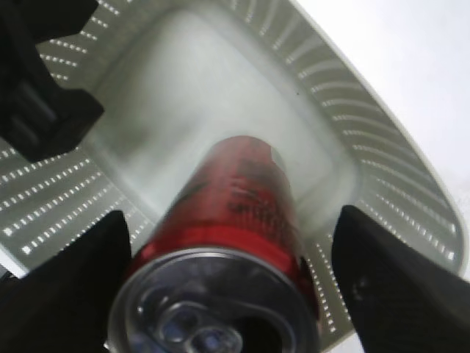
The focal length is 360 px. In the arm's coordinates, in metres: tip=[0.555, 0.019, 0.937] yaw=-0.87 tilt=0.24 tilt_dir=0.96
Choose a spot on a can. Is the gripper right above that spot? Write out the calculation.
Can: at (219, 283)
Spot straight below the gripper: (233, 238)
Error right in the image ≈ -0.002 m
Error up in the image ≈ 0.004 m
Image right, in the arm's axes = (cos(yaw), sin(yaw)) = (cos(-0.87), sin(-0.87)) = (0.645, -0.764)
Image up, in the arm's axes = (-sin(yaw), cos(yaw)) = (0.764, 0.645)
Move = error right * image right + error up * image up = -0.002 * (0.645, -0.764) + 0.004 * (0.764, 0.645) = (0.002, 0.004) m
New position = tip + move = (0.555, 0.019) + (0.002, 0.004) = (0.557, 0.023) m
Length of the move = sqrt(0.002^2 + 0.004^2) = 0.004 m
Lined up (within 0.02 m)? 0.004 < 0.02, so yes
